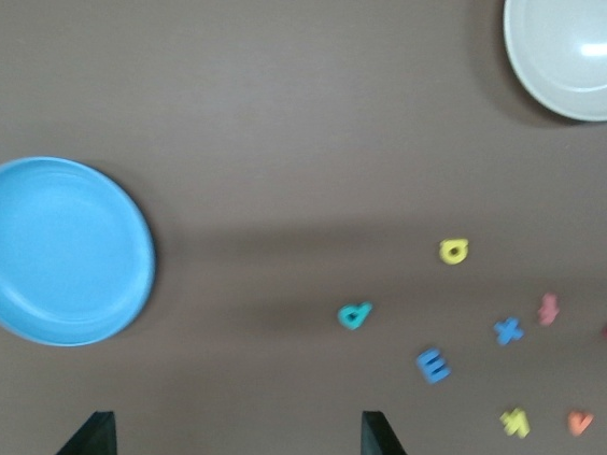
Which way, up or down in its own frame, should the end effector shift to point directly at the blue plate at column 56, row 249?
up

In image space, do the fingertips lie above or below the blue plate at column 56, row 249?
below

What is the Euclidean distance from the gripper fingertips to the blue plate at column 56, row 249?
35.4 cm

